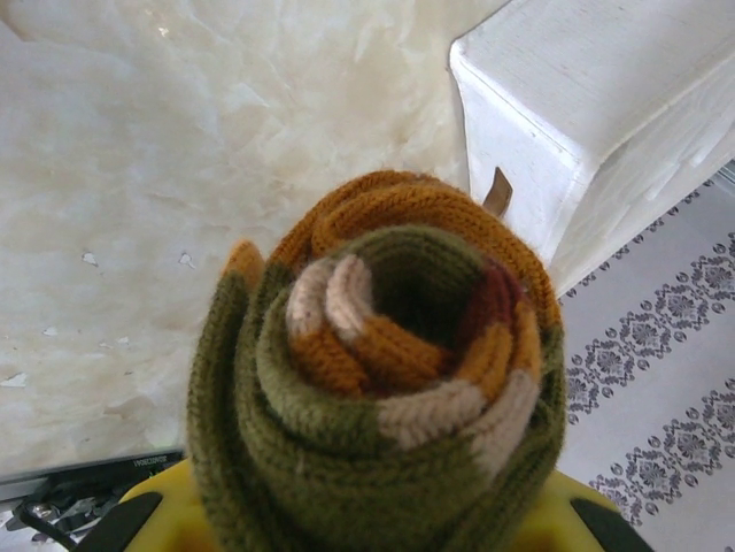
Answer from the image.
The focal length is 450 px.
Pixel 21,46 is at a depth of 0.138 m.
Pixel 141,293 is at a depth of 0.258 m.
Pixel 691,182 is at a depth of 0.491 m.
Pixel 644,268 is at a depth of 0.632 m.
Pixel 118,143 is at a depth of 0.181 m.
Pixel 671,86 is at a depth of 0.206 m.
